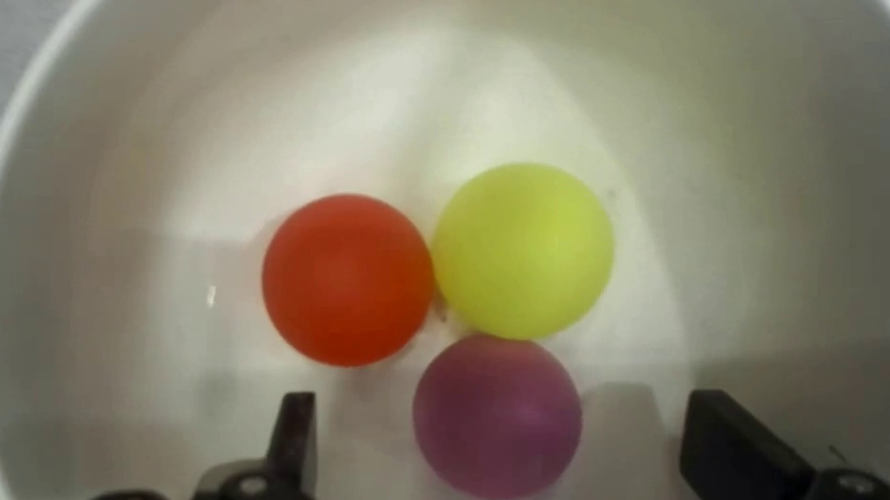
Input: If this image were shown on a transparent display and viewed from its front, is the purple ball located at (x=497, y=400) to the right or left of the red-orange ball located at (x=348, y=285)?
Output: right
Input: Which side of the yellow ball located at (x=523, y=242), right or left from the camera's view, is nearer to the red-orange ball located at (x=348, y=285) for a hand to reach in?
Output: left
